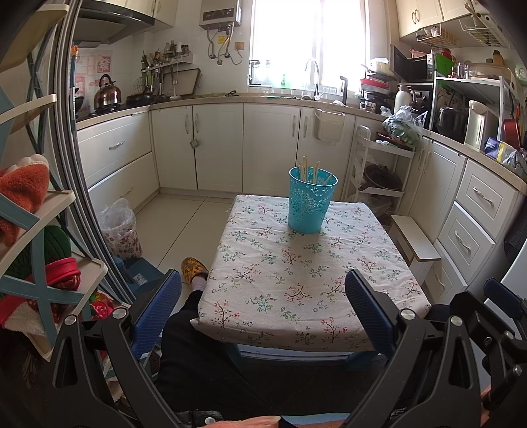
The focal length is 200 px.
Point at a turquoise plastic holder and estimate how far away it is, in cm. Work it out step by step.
Pixel: (310, 200)
Edge pixels: (289, 199), (329, 203)
Size in the image = sqrt((329 - 289)^2 + (203 - 199)^2) = 40 px
Physical size: about 10.6 cm
Depth = focal length * physical size / size in the image = 200 * 10.6 / 40 = 53.0 cm
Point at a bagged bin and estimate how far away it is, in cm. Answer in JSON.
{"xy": [116, 220], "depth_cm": 82.7}
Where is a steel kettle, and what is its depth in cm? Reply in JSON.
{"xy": [108, 94], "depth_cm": 94.5}
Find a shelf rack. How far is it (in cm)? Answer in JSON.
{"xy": [363, 131], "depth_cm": 101.0}
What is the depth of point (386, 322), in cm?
6.3
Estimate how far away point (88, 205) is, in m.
0.412
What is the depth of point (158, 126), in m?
1.275
